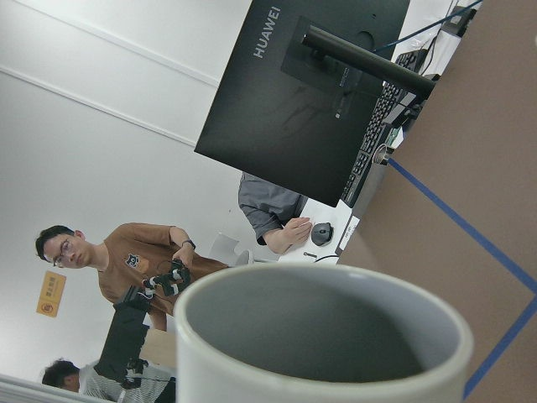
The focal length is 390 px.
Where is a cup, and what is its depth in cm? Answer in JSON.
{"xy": [271, 332], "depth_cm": 15.2}
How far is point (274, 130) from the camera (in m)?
0.77
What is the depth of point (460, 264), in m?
0.46
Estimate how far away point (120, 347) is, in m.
1.60
